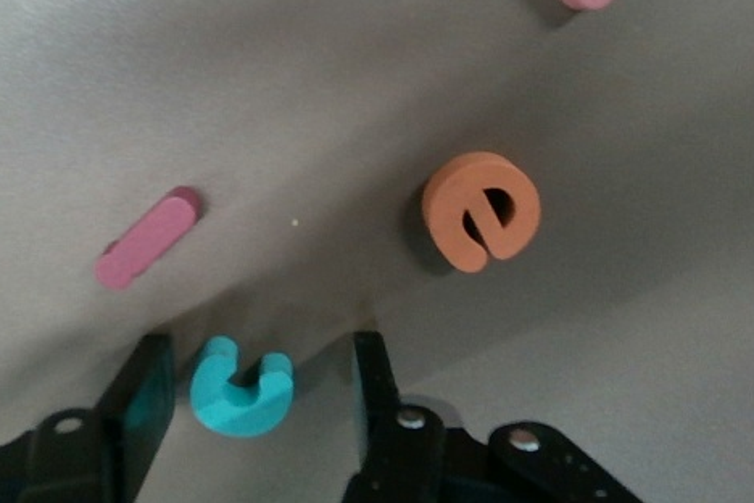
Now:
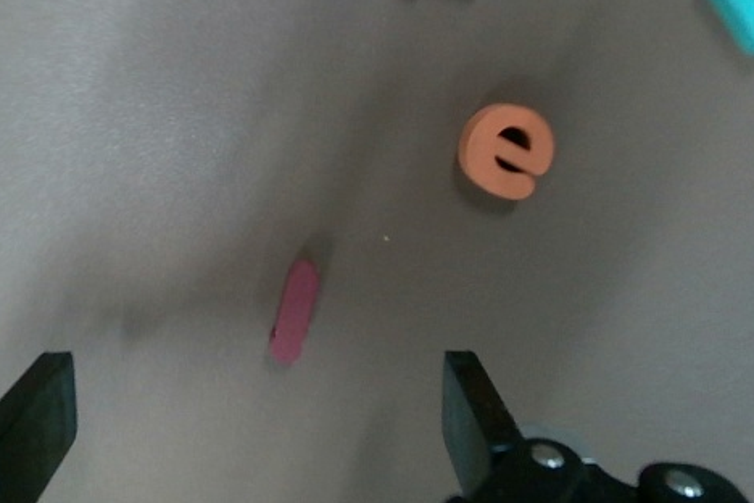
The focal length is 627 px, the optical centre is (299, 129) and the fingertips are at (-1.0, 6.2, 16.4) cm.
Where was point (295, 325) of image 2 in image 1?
[139, 254]
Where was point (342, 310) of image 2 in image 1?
[201, 267]
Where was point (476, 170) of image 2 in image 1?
[435, 212]
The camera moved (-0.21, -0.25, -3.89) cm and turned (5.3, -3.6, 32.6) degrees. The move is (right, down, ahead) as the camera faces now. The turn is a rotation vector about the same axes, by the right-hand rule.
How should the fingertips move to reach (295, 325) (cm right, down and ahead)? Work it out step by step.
Same point in image 1: (139, 254)
Lens distortion: small
Corrected for the turn = (139, 254) rotated by (-5.3, 3.6, -32.6) degrees = (284, 369)
Parallax in y = 369 - 325 = 44 px
Pixels from centre = 369 - 129 = 240 px
Depth = (focal length * move down - pixels from centre * move ahead) / parallax = (627 * (-0.25) - 240 * (-3.89)) / 44 = (-156.75 - (-933.6)) / 44 = 776.85 / 44 = 17.7 cm
Right of the camera = (x - centre x) * depth / focal length = (295 - 299) * 17.7 / 627 = -0.1 cm
Down from the camera = (y - centre y) * depth / focal length = (325 - 129) * 17.7 / 627 = 5.5 cm
Offset = (right, down, depth) - fingertips = (-0.1, 5.5, 17.7) - (-1.0, 6.2, 16.4) = (0.9, -0.7, 1.3) cm
Between the fingers? maybe
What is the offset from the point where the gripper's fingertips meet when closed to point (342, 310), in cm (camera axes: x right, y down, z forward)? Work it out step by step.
Same point in image 1: (201, 267)
Lens distortion: small
Corrected for the turn = (201, 267) rotated by (-5.3, 3.6, -32.6) degrees = (345, 347)
Parallax in y = 347 - 310 = 37 px
Pixels from centre = 347 - 129 = 218 px
Depth = (focal length * move down - pixels from centre * move ahead) / parallax = (627 * (-0.25) - 218 * (-3.89)) / 37 = (-156.75 - (-848.02)) / 37 = 691.27 / 37 = 18.7 cm
Right of the camera = (x - centre x) * depth / focal length = (342 - 299) * 18.7 / 627 = 1.3 cm
Down from the camera = (y - centre y) * depth / focal length = (310 - 129) * 18.7 / 627 = 5.4 cm
Offset = (right, down, depth) - fingertips = (1.3, 5.4, 18.7) - (-1.0, 6.2, 16.4) = (2.3, -0.8, 2.3) cm
Between the fingers? no
